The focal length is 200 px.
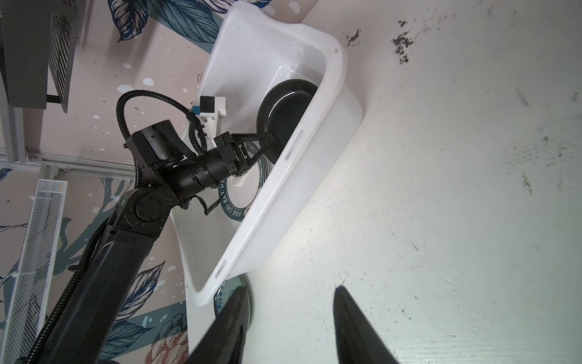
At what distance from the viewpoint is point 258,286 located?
45.7 centimetres

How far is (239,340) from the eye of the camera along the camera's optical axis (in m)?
0.082

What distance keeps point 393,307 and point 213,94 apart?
48.5 centimetres

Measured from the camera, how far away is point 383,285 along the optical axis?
28.9 centimetres

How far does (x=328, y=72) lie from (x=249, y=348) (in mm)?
537

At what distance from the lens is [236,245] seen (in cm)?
28.6

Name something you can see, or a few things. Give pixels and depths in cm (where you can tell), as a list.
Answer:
- glossy black plate (283, 110): 40.8 cm
- teal plate (220, 294)
- white plastic bin (333, 79): 20.9 cm

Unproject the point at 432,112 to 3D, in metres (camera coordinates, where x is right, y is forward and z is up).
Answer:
(0.190, 0.273, 0.082)

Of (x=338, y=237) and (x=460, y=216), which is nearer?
(x=460, y=216)

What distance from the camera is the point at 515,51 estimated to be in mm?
227

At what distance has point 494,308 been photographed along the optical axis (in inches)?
8.51

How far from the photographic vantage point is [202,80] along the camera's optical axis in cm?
42.6

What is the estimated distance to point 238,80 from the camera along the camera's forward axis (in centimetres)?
45.4

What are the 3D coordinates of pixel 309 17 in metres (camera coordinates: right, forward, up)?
(0.041, 0.442, 0.327)

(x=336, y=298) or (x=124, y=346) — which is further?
(x=124, y=346)

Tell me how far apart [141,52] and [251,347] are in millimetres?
661

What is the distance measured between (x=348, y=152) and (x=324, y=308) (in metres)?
0.250
